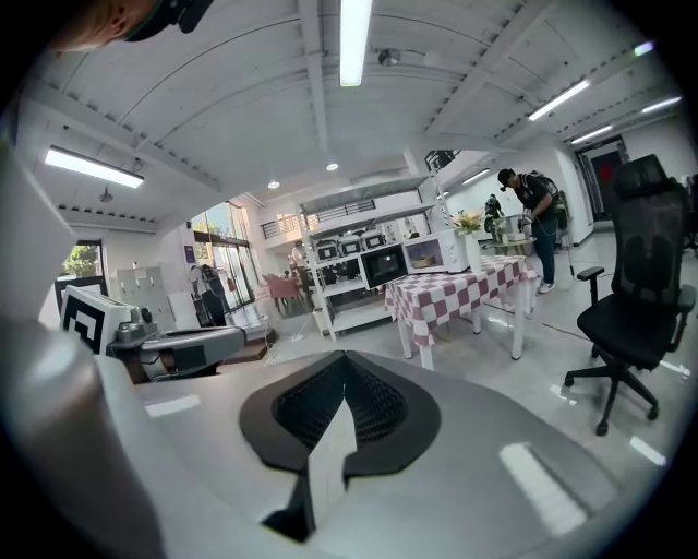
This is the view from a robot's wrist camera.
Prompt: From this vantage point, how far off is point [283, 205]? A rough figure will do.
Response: about 5.5 m

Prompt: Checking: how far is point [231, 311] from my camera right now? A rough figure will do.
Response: about 4.1 m

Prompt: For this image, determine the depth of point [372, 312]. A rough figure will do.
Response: about 2.3 m

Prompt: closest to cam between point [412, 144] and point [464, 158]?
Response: point [412, 144]

